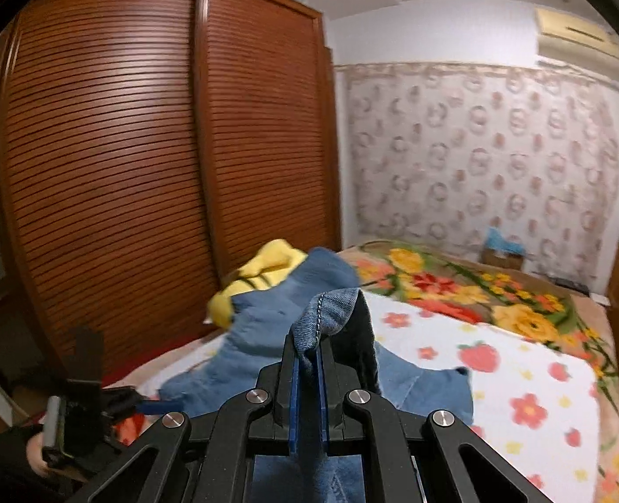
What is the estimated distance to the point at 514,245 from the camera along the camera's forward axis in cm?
152.3

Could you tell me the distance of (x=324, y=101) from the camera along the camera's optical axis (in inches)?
49.29

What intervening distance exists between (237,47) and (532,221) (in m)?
1.981

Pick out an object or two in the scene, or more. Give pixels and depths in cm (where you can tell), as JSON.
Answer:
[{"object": "pants", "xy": [264, 327]}, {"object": "brown slatted wardrobe", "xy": [132, 150], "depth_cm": 67.3}, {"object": "floral blanket", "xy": [462, 283], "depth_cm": 112.6}, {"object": "pant leg hem", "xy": [330, 318]}]

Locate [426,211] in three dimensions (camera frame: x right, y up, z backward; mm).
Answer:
(884, 315, -1967)

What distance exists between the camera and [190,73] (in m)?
0.740

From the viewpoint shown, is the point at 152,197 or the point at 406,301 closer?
the point at 152,197

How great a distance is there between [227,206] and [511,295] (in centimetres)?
123.6

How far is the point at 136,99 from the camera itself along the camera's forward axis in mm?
633

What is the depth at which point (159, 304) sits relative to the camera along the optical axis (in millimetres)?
826

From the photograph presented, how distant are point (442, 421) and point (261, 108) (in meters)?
1.124

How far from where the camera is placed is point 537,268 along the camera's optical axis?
1465mm

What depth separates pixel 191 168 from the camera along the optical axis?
0.847 metres

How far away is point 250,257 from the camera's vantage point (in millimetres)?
1081

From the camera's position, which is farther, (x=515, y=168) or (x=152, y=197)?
(x=515, y=168)

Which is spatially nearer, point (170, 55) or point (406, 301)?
point (170, 55)

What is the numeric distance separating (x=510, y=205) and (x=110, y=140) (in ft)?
7.120

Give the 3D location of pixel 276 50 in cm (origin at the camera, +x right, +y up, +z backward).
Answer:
(-13.5, 86.4, -94.9)
